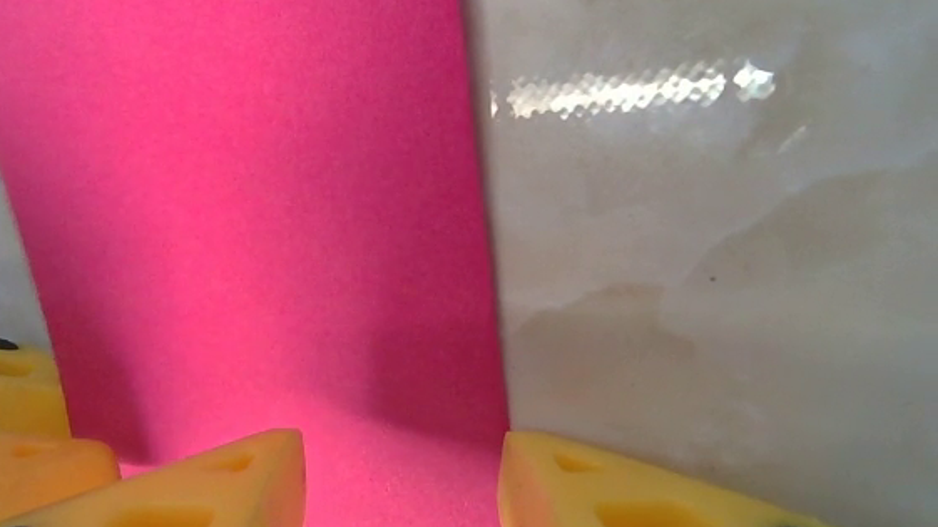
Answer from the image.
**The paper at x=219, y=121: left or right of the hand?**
left

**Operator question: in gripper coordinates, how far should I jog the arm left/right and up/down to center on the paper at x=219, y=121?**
left by 3.0 cm, up by 3.9 cm

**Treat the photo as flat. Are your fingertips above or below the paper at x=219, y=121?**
below

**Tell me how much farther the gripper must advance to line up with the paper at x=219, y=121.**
3.4 cm

